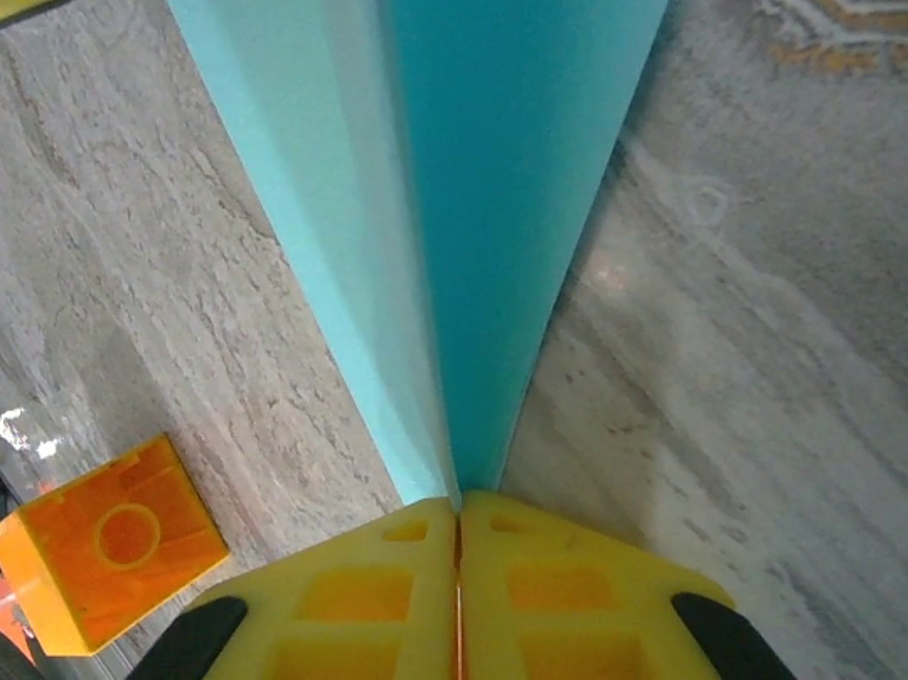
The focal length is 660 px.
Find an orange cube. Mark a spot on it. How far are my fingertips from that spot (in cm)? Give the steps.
Where the fingertips would meet: pixel (461, 525), depth ≈ 9.3 cm
Orange cube: pixel (101, 549), depth ≈ 13.2 cm
Forward = object depth - fingertip depth = 13.2 - 9.3 = 3.9 cm
Right of the fingertips ≈ -7.2 cm
Down from the fingertips ≈ 2.0 cm
Straight-line distance = sqrt(forward^2 + right^2 + down^2) = sqrt(3.9^2 + (-7.2)^2 + 2.0^2) = 8.4 cm
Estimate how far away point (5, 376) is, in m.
0.209
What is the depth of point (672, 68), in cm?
5.9
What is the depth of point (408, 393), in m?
0.090
